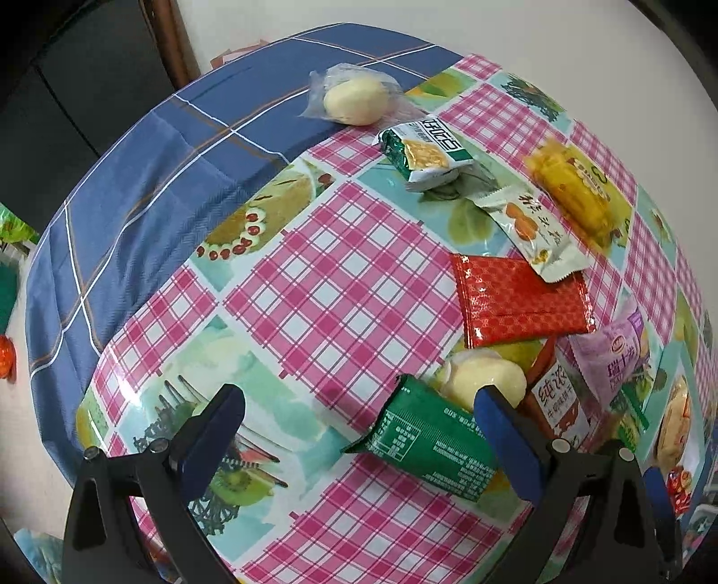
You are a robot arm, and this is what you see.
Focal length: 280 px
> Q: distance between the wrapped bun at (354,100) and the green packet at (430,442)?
~9.6 inches
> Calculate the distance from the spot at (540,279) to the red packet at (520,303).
~1.1 inches
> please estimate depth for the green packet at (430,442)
~4.7 inches
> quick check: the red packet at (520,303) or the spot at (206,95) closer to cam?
the red packet at (520,303)
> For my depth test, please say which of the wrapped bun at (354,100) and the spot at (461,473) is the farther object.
the wrapped bun at (354,100)
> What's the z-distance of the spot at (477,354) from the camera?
~5.7 inches
